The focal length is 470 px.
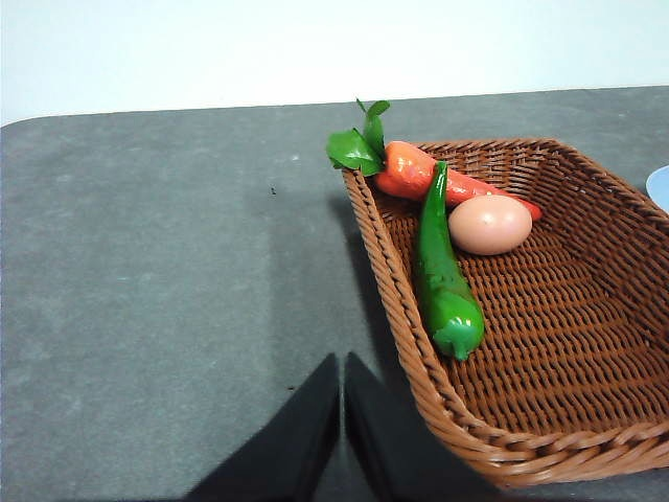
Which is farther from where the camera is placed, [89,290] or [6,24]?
[6,24]

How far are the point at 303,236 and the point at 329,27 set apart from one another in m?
0.419

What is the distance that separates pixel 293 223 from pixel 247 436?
22.0cm

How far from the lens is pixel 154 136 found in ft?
2.024

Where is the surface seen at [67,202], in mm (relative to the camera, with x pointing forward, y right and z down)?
(462, -266, -48)

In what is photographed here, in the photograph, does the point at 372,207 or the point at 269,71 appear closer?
the point at 372,207

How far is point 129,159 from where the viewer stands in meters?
0.552

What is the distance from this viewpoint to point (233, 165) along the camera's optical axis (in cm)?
53.6

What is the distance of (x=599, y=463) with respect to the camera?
0.163 metres

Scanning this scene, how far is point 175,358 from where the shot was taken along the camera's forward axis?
290mm

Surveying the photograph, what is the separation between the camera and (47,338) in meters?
0.305

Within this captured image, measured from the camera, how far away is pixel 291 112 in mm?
703

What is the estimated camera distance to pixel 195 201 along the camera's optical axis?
0.464 metres

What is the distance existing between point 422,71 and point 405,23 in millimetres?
77

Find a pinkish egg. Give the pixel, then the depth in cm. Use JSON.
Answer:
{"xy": [489, 223], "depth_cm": 33.6}

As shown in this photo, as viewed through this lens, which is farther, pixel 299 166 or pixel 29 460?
pixel 299 166

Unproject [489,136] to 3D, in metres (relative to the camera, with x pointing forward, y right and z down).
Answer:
(0.616, 0.190, -0.149)

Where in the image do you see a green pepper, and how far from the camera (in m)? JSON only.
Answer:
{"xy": [445, 282], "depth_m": 0.278}

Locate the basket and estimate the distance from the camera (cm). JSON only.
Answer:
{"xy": [586, 344], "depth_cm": 28.2}

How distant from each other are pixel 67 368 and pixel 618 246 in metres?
0.361
